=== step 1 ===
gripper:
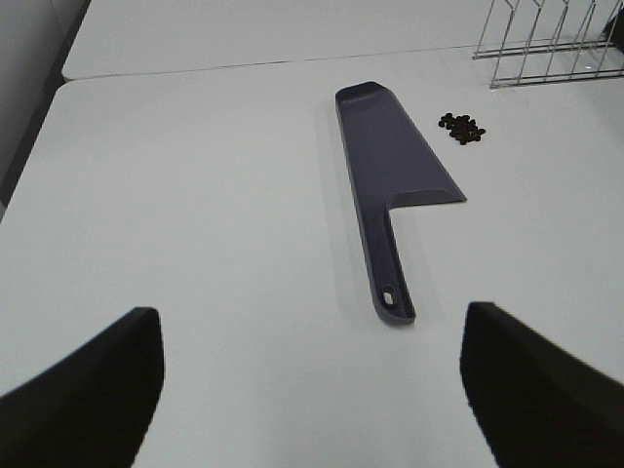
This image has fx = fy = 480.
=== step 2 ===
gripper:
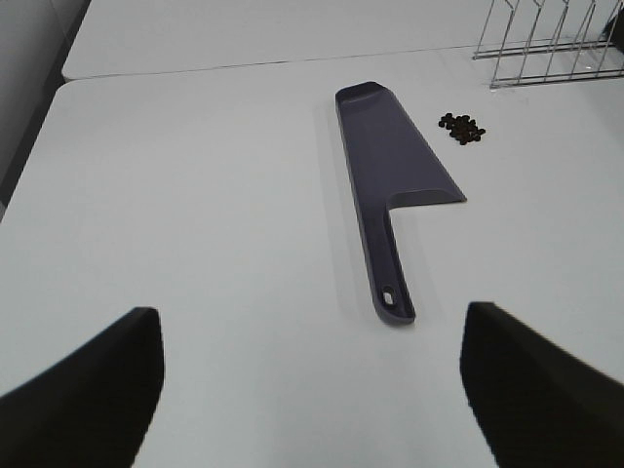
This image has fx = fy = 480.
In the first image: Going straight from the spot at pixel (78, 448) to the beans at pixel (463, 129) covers 57.2 centimetres.
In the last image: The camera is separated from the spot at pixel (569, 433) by 7.7 centimetres.
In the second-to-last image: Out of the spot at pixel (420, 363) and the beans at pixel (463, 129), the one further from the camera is the beans at pixel (463, 129).
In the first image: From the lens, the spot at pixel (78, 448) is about 7.9 centimetres away.
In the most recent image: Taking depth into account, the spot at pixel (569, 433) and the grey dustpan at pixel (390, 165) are 47.4 centimetres apart.
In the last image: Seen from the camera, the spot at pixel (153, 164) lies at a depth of 56.2 centimetres.
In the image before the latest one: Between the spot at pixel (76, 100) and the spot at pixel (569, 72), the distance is 67.0 centimetres.
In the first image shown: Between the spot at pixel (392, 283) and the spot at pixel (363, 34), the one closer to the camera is the spot at pixel (392, 283).
